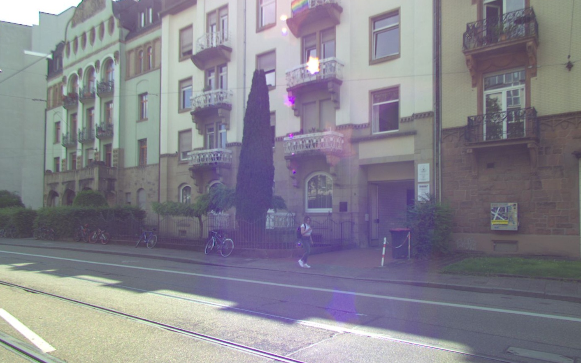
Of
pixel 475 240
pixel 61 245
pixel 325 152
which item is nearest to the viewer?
pixel 475 240

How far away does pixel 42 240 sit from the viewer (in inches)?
1025

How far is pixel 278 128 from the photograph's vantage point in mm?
23153

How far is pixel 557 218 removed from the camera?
1459 cm

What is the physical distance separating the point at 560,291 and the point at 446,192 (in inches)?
338

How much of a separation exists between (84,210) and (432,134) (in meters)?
20.5

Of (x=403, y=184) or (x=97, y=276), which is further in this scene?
(x=403, y=184)

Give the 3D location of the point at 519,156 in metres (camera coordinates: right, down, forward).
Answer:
(8.66, -0.90, 15.54)

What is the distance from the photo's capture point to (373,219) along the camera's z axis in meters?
20.2

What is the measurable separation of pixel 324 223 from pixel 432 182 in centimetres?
484

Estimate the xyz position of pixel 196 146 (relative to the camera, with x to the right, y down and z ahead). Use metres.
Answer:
(-6.13, -2.21, 26.86)

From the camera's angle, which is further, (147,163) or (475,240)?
(147,163)

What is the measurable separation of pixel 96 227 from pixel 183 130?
9024 millimetres

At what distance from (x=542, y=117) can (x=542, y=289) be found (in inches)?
340

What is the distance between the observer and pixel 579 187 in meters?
14.3

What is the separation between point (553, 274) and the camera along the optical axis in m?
9.86

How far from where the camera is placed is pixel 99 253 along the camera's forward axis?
59.5 ft

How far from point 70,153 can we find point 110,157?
6651mm

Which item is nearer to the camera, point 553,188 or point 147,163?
point 553,188

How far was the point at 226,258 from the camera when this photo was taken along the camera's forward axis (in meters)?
15.6

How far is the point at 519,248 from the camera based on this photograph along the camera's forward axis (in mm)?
15246

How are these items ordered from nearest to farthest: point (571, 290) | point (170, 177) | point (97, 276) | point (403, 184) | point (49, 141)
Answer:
point (571, 290)
point (97, 276)
point (403, 184)
point (170, 177)
point (49, 141)

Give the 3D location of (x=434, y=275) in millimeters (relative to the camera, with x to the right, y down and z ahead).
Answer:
(3947, 2500, 11123)
